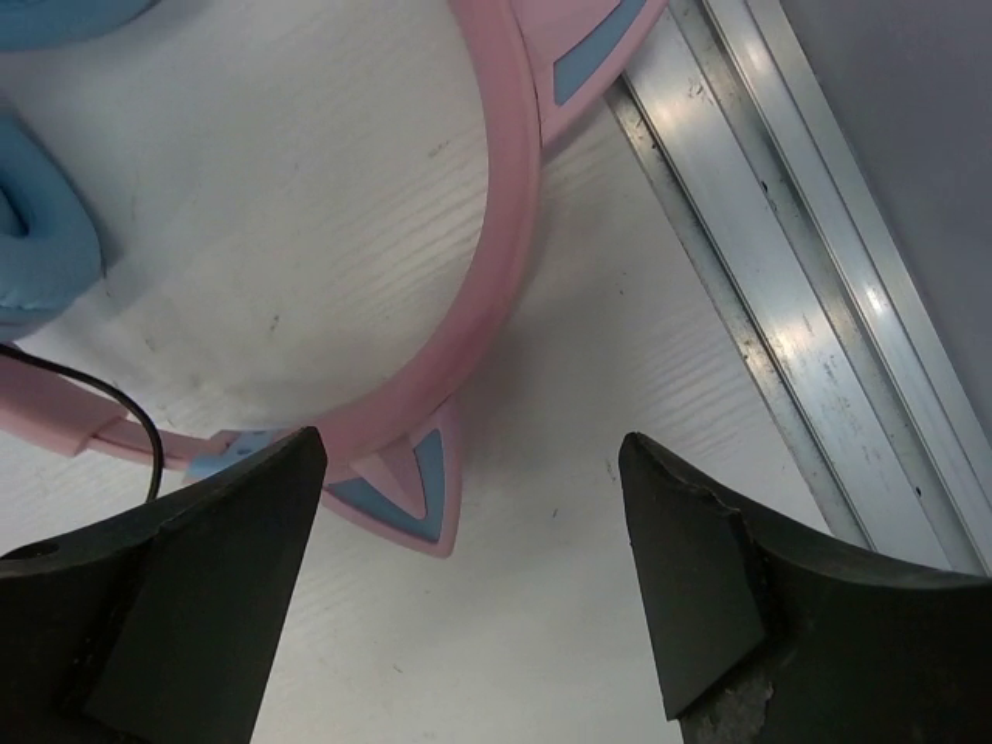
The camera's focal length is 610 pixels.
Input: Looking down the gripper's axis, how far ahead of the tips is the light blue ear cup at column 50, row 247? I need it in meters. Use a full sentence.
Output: The fingertips would come level with the light blue ear cup at column 50, row 247 after a forward move of 0.052 m.
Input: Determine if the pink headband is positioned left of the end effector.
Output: no
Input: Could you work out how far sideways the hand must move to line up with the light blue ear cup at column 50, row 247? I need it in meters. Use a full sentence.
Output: The arm's lateral step to align the jaws with the light blue ear cup at column 50, row 247 is 0.119 m left.
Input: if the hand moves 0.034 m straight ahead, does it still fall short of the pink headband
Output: yes
